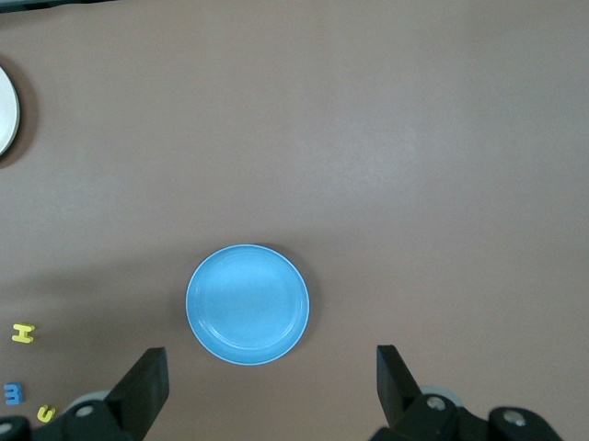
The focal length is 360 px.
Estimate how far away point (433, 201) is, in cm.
56.4
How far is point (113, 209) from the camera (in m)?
0.591
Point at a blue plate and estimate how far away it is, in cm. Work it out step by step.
Pixel: (246, 296)
Endpoints: (187, 305), (308, 305)
Span in the image = 308 - 187 = 121 px
True span ≈ 19.6 cm
Depth = focal length · true span / span in the image = 360 · 19.6 / 121 = 58.3 cm
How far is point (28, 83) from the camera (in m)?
0.582
